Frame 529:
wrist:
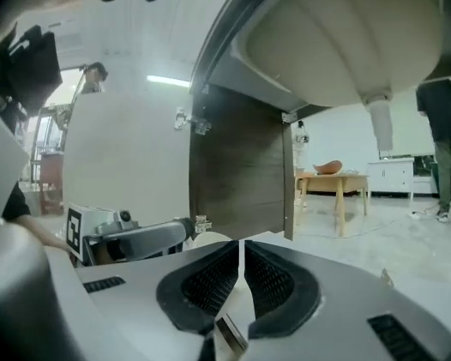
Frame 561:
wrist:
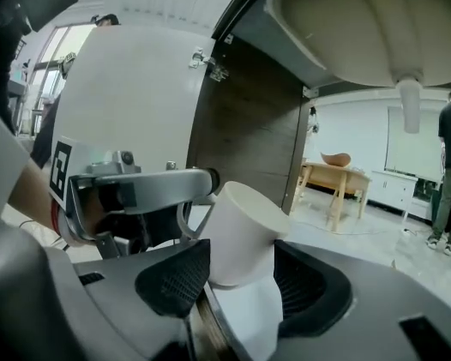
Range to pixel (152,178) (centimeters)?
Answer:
9.0 cm from the camera.
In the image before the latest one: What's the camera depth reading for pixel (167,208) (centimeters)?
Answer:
It's about 31.4 cm away.
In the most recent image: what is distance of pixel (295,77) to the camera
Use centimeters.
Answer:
That's 38.8 cm.
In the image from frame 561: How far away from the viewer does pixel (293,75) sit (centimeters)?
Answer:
Somewhere near 38.2 cm.
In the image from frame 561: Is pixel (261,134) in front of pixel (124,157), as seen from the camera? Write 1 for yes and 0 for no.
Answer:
0
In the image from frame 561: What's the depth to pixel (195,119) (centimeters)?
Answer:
30.0 cm from the camera.
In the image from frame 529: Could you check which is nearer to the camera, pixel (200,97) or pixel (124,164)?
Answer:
The closer one is pixel (124,164).
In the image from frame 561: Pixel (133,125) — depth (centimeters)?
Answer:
23.6 cm.
